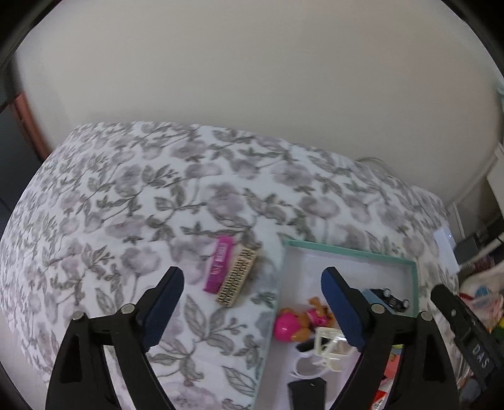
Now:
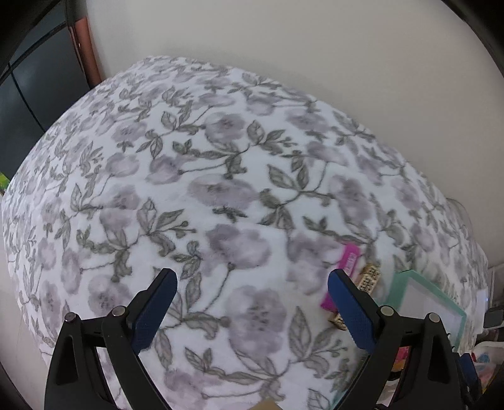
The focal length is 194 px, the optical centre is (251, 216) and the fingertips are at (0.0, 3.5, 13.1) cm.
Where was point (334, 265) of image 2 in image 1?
[211, 256]
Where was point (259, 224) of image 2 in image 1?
[150, 241]
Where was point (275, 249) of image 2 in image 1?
[163, 256]
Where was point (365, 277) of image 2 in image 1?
[238, 259]
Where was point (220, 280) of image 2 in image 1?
[132, 286]
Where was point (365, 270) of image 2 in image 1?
[240, 253]
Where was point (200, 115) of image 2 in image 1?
[112, 174]
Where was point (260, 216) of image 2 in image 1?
[151, 236]
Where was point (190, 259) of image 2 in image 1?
[114, 276]
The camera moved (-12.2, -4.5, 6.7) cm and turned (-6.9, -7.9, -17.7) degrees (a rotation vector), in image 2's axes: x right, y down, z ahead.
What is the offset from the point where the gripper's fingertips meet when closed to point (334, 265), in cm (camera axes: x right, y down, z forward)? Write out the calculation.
In image 1: (211, 256)
Lens distortion: too large to triangulate
Depth ≈ 20.1 cm
Right of the camera ≈ 9.5 cm
Down from the camera ≈ 5.5 cm
From the fingertips = (right, down, depth) - fingertips = (9.5, 5.5, 20.1) - (0.0, 3.5, 13.1) = (9.5, 2.0, 7.0) cm
Would the fingertips close on that exact spot? no
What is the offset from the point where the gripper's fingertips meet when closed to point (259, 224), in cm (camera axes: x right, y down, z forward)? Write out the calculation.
In image 1: (150, 241)
Lens distortion: too large to triangulate
Depth ≈ 21.2 cm
Right of the camera = (x - centre x) · depth / focal length = (259 - 251) · 21.2 / 194 = 0.9 cm
Down from the camera = (y - centre y) · depth / focal length = (224 - 216) · 21.2 / 194 = 0.9 cm
From the fingertips = (right, down, depth) - fingertips = (0.9, 0.9, 21.2) - (0.0, 3.5, 13.1) = (0.9, -2.6, 8.1) cm
Would the fingertips close on that exact spot? no
